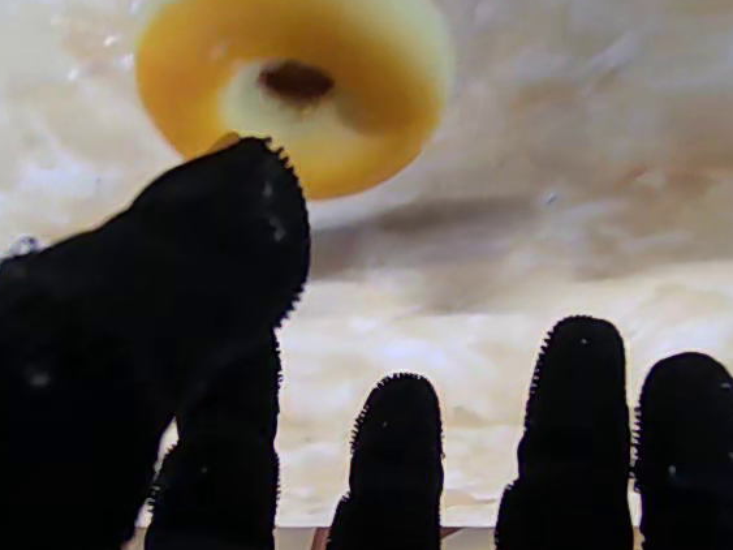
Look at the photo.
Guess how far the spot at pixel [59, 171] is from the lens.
Roughly 15.2 cm.
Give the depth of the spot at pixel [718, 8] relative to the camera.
11.4 cm from the camera.
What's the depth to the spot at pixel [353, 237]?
The spot at pixel [353, 237] sits about 16.7 cm away.
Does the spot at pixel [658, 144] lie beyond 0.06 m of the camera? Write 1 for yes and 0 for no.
1
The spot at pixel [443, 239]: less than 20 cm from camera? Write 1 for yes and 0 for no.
1
